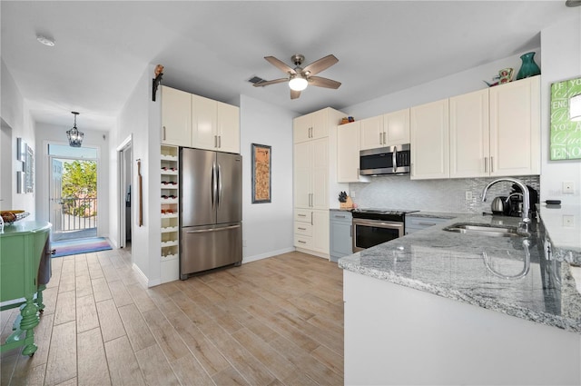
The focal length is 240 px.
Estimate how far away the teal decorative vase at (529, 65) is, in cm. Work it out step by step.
Opposite edges: (528, 52), (528, 77)
Actual size ≈ 27.2 cm
Size in the image = 77 − 52 = 25 px
Depth = focal length × actual size ÷ size in the image = 240 × 27.2 ÷ 25 = 261.1 cm
